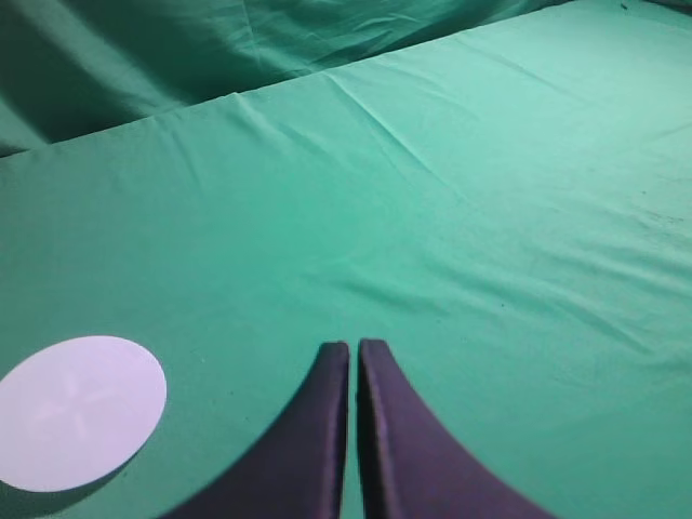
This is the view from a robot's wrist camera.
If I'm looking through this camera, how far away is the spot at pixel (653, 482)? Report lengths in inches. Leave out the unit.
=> 12.4
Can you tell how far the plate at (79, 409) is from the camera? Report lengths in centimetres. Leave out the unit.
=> 37.0
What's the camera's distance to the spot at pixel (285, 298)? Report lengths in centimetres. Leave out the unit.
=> 44.2
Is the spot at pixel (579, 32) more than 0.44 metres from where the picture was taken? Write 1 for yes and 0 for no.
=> 1
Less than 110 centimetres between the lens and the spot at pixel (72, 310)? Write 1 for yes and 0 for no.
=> 1
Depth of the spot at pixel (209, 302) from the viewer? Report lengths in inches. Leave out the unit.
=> 17.5
